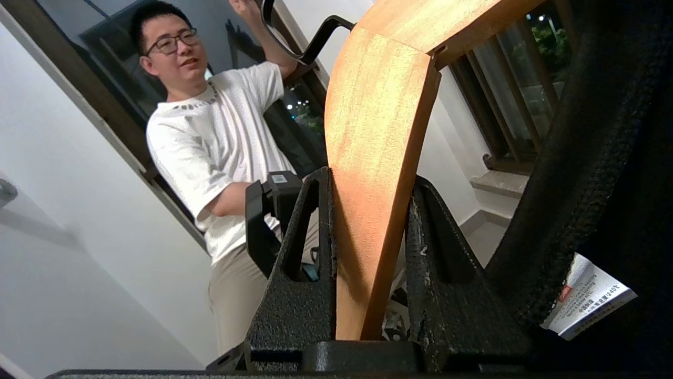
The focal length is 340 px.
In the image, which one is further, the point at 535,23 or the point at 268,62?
the point at 268,62

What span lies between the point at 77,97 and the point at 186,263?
2.253ft

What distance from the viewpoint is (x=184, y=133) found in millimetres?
958

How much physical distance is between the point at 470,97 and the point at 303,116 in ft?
2.294

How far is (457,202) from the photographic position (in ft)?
5.332

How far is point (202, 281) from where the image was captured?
132.2 cm

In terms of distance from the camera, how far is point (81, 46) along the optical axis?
120.5 centimetres

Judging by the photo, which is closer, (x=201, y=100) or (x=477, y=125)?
(x=201, y=100)

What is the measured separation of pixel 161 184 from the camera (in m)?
1.260

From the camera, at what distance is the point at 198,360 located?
1.368 m

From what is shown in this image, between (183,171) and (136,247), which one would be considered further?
(136,247)

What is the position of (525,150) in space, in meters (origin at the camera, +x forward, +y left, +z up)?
(1.302, -0.729, 0.160)

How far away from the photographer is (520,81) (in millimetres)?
1092

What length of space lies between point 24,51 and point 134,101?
318mm

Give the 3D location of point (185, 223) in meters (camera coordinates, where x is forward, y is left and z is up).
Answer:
(1.277, 0.571, -0.119)

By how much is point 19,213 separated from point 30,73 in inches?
17.40

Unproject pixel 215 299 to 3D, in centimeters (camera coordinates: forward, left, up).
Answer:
(87.9, 31.5, -27.9)

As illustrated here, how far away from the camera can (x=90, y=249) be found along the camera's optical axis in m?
1.186

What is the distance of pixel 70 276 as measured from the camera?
1.073m

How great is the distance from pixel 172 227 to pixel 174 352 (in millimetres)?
489

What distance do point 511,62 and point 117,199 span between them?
4.607ft
